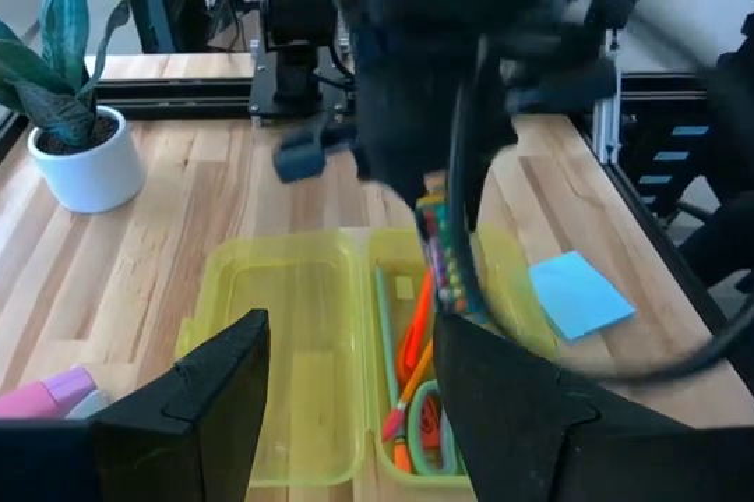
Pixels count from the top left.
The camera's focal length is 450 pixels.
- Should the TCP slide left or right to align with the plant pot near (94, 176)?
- Left
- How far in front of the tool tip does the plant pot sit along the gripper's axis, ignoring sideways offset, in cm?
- 36.1 centimetres
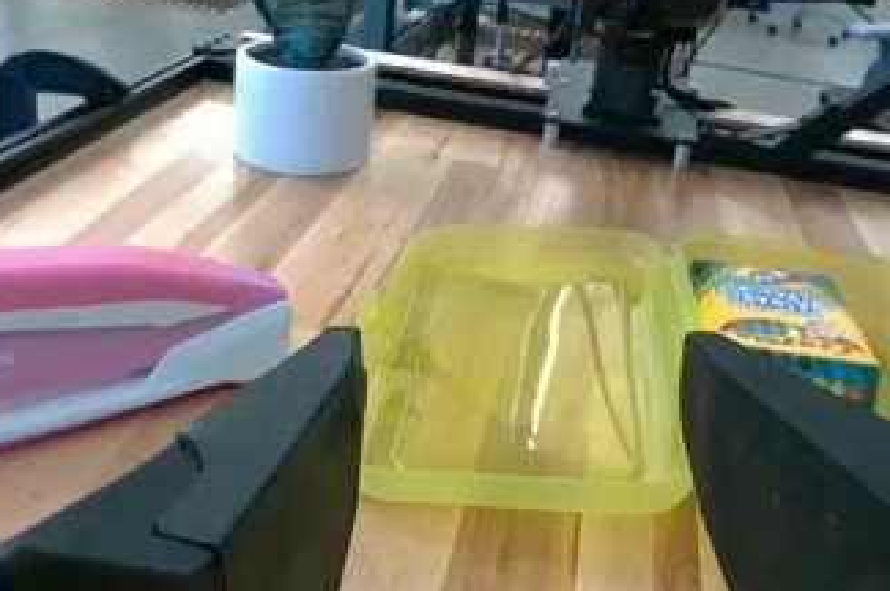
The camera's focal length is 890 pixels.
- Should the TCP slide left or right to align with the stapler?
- Left
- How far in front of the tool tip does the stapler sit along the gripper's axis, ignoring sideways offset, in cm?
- 18.8 centimetres
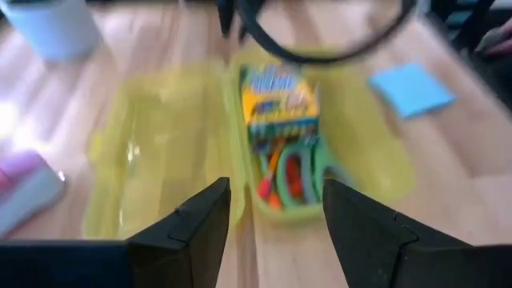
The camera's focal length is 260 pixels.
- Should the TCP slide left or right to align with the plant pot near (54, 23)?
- Left
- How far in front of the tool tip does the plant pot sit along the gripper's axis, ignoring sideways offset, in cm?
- 28.4 centimetres
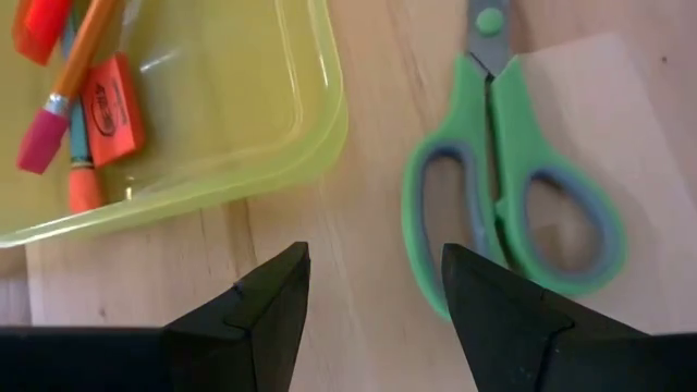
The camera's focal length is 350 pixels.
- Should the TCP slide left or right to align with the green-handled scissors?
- Right
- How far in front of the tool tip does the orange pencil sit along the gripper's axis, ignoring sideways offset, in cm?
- 4.1 centimetres
